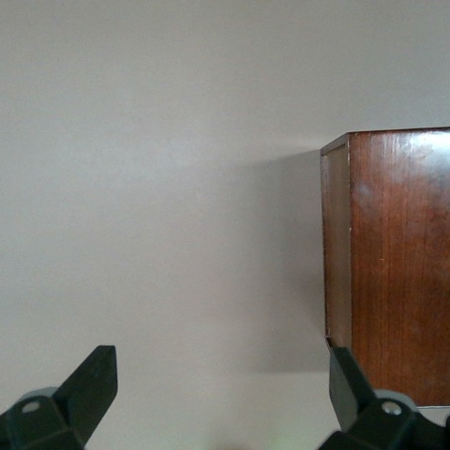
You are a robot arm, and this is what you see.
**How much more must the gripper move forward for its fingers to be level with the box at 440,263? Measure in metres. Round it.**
About 0.27 metres

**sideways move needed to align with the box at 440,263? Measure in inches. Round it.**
10 inches to the right

